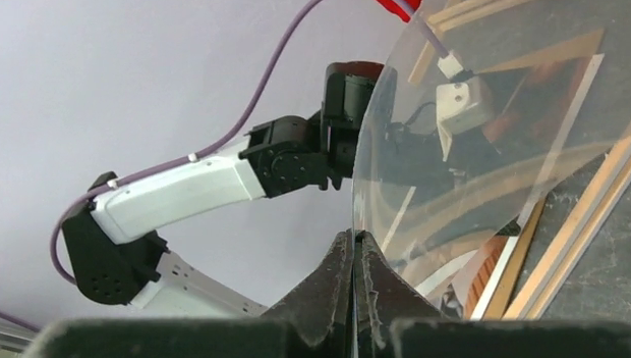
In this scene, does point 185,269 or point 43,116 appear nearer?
point 185,269

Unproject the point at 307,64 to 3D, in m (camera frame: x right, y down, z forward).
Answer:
(-0.013, -0.232, 0.908)

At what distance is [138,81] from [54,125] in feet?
0.543

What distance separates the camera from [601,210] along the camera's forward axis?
0.377 metres

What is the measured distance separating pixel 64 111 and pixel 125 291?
462mm

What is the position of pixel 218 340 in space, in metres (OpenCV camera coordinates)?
(-0.007, 0.012, 0.033)

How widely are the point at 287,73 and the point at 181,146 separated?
0.251 meters

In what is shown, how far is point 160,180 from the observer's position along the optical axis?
47.3cm

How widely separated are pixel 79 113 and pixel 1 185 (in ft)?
0.604

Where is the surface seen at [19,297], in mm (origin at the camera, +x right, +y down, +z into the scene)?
(-547, 221, 866)

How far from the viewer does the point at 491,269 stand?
48.2cm

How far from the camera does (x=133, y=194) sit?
0.477m

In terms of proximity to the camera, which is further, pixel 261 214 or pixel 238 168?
pixel 261 214

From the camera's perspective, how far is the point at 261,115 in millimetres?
902

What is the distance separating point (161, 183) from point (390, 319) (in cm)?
43.3

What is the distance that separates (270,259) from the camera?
95.0 centimetres

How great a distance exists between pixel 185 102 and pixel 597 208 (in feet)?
2.375

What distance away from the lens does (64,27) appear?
0.813 meters

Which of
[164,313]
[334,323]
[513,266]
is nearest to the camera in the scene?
[334,323]

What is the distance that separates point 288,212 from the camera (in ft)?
3.089

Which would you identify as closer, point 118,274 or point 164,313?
point 118,274

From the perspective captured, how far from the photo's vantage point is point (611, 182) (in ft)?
1.226

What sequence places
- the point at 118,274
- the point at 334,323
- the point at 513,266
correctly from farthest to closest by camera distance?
the point at 118,274 → the point at 513,266 → the point at 334,323
